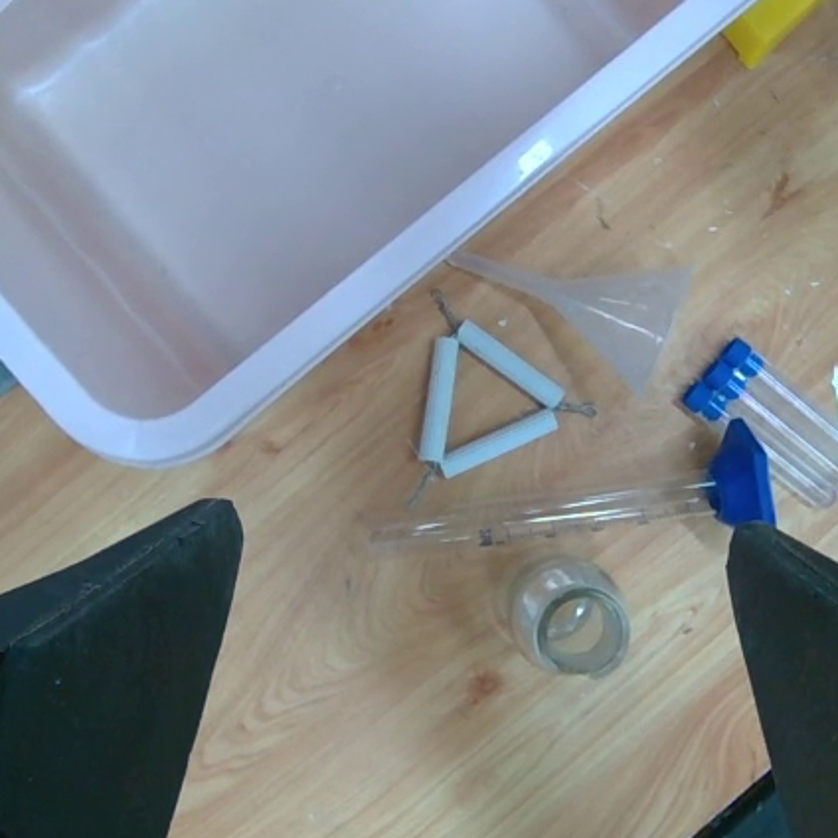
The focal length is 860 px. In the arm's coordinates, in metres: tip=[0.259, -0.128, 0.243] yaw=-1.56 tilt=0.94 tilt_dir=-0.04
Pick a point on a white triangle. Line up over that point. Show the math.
White triangle: pixel (485, 402)
Where the gripper would land: (449, 493)
Gap right in the picture ≈ 0.014 m
Gap up in the picture ≈ 0.041 m
Picture right, in the arm's axes = (cos(yaw), sin(yaw)) = (cos(-1.56), sin(-1.56)) = (0.011, -1.000)
Picture up, in the arm's axes = (-sin(yaw), cos(yaw)) = (1.000, 0.011)
Move = gap right * picture right + gap up * picture up = 0.014 * (0.011, -1.000) + 0.041 * (1.000, 0.011) = (0.041, -0.014) m
Target = tip + move = (0.259, -0.128) + (0.041, -0.014) = (0.300, -0.142) m
Distance to move = sqrt(0.041^2 + (-0.014)^2) = 0.043 m
Already lined up (within 0.02 m)? 0.043 >= 0.02, so no
